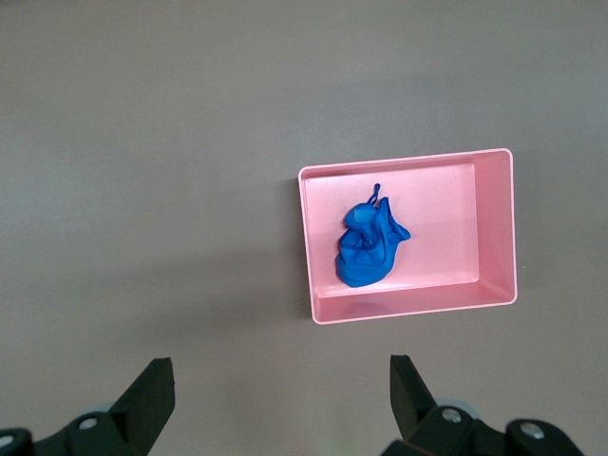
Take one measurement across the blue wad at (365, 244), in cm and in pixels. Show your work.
Real size ≈ 13.6 cm
Edge pixels: (337, 273), (393, 217)
Size in pixels = sqrt((393 - 337)^2 + (273 - 217)^2) = 79 px
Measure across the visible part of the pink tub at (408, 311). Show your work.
Real size ≈ 33.3 cm
Edge pixels: (306, 246), (514, 225)
Size in pixels = sqrt((514 - 306)^2 + (246 - 225)^2) = 209 px
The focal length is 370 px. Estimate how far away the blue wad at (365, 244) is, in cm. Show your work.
Distance = focal length * real size / size in pixels = 370 * 13.6 / 79 = 63.7 cm
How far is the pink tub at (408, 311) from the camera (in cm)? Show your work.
Distance = focal length * real size / size in pixels = 370 * 33.3 / 209 = 59.0 cm
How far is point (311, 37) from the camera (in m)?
0.603
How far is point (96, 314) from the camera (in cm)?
65.5
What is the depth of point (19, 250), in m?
0.637
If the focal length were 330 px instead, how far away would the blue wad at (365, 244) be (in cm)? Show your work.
Distance = focal length * real size / size in pixels = 330 * 13.6 / 79 = 56.8 cm
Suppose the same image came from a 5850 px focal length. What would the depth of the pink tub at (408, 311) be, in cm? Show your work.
Distance = focal length * real size / size in pixels = 5850 * 33.3 / 209 = 932.1 cm
